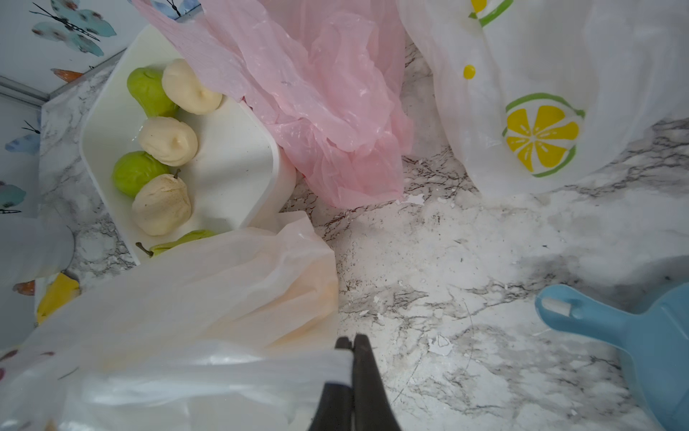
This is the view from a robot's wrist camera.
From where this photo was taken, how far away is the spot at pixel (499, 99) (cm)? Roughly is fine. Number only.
21
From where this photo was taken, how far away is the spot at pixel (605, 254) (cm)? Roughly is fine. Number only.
23
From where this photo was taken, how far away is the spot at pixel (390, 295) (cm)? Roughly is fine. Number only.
28
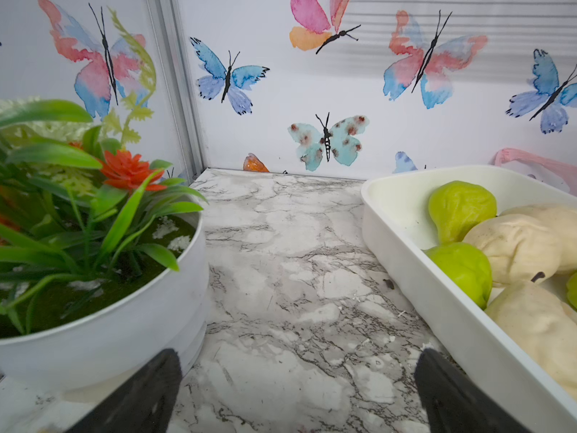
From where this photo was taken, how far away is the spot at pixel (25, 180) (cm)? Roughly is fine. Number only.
9
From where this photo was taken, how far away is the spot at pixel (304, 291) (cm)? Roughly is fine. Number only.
26
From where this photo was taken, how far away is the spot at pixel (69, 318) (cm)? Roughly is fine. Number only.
11
